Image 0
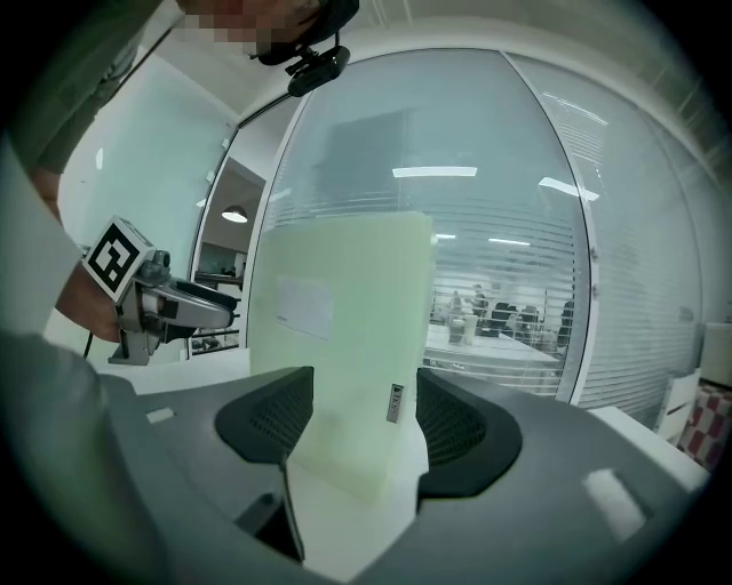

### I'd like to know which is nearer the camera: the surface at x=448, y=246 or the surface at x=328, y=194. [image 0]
The surface at x=448, y=246.

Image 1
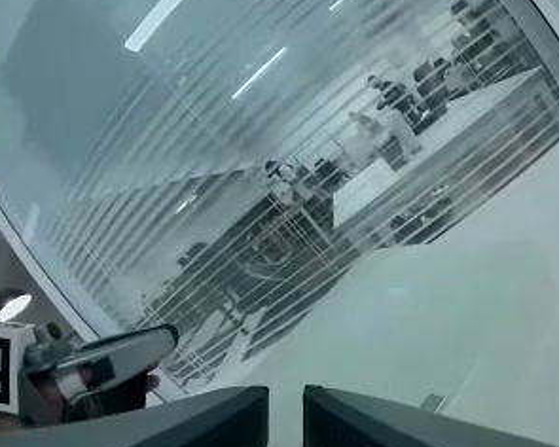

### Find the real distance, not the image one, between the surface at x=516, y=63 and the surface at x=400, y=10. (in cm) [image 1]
20.2 cm.

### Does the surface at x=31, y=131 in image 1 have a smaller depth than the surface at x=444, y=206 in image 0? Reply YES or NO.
NO.

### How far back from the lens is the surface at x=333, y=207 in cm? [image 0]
52.5 cm.

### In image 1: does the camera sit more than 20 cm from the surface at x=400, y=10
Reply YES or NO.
YES.

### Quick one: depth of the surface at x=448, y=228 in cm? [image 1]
44.1 cm.

